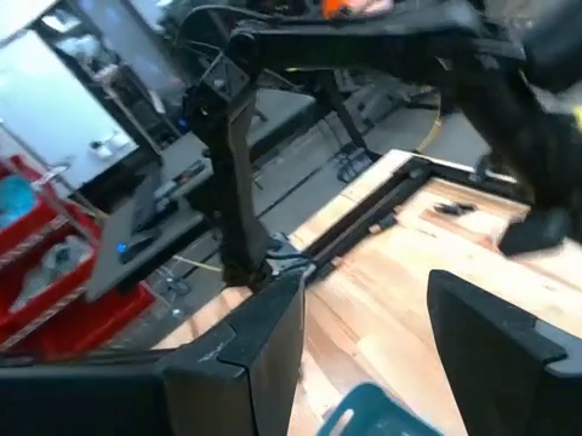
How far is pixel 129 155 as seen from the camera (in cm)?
299.1

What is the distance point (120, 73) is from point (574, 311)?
3.367 meters

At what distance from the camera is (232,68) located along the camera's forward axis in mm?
404

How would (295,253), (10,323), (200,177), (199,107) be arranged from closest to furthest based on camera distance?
(199,107)
(295,253)
(200,177)
(10,323)

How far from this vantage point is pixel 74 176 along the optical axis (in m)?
2.819

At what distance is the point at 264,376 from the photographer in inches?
2.60

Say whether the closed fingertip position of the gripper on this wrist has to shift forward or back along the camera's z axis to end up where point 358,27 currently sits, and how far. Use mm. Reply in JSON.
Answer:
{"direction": "forward", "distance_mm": 236}

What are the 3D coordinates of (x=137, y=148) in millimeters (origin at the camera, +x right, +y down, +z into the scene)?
(-1104, -508, 3002)

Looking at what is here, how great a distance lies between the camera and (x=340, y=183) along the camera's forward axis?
108.88 inches

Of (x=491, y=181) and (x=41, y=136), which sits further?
(x=41, y=136)

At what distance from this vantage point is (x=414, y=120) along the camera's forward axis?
299.2cm

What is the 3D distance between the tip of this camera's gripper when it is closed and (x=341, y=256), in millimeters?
596

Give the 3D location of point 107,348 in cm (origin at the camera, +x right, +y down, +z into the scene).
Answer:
(-101.3, 72.6, 230.7)

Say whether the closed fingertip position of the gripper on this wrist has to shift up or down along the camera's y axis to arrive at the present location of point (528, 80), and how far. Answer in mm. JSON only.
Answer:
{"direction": "up", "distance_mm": 130}

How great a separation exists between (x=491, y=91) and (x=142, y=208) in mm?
1145

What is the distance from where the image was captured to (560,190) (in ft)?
1.042

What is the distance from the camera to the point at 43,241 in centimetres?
217.3

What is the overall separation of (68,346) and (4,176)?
0.953m

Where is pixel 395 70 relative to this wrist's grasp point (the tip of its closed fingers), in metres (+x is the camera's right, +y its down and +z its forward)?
(0.068, -0.146, 0.224)

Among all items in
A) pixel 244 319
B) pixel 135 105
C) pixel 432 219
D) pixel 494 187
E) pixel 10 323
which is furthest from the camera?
pixel 135 105

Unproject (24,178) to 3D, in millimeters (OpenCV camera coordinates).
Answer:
(-1309, -196, 2100)

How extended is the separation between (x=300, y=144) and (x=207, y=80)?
3366mm

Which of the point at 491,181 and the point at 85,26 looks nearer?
the point at 491,181

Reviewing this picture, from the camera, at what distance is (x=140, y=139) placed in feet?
10.099

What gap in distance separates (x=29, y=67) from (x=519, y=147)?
3089 millimetres

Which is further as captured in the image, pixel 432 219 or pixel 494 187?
pixel 432 219

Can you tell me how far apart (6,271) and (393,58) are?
2462mm
